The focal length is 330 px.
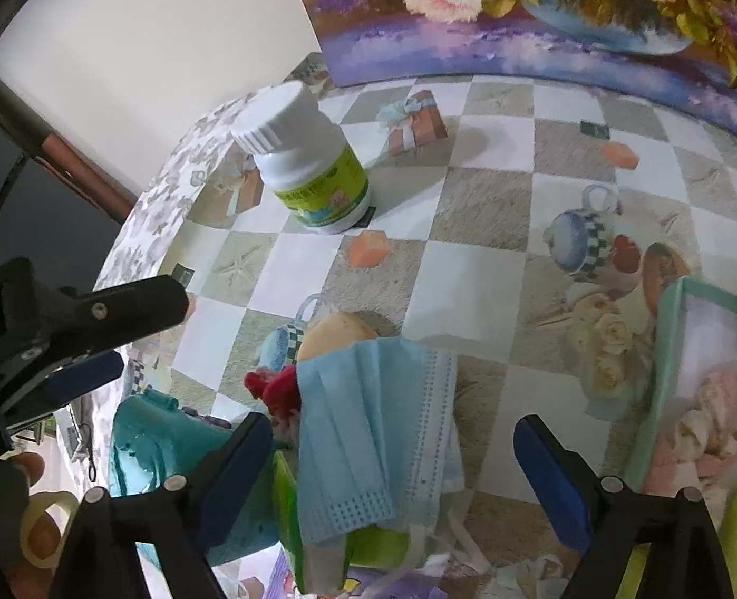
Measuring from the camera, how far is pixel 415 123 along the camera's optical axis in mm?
255

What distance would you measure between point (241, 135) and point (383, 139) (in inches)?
5.69

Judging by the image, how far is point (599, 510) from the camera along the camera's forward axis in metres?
0.05

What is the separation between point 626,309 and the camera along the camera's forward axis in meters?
0.14

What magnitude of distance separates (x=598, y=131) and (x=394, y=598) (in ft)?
1.12

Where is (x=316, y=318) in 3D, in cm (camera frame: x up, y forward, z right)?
(-1.2, 20.8, -3.4)

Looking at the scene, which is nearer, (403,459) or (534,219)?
(403,459)

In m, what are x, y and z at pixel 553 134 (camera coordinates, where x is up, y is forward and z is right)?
(0.132, 0.198, 0.140)

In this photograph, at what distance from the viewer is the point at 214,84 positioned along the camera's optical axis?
1.565ft

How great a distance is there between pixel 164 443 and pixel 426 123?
0.29 m

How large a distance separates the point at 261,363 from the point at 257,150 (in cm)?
13.7

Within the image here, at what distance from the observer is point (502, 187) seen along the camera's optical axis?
19.6 cm

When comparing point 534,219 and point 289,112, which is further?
point 534,219

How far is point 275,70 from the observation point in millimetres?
426

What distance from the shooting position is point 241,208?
289mm

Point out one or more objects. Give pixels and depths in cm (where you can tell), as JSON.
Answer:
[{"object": "white pill bottle", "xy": [310, 163], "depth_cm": 17.2}, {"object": "green packet", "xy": [290, 505], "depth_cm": 10.7}, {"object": "checked tablecloth", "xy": [490, 205], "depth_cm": 19.4}, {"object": "beige round puff", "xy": [337, 332], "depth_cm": 17.8}, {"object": "mint-rimmed mesh basket", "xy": [663, 374]}, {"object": "red scrunchie", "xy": [274, 384], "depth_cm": 14.9}]

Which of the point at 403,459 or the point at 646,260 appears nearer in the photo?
the point at 403,459

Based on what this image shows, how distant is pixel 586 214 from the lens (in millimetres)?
165
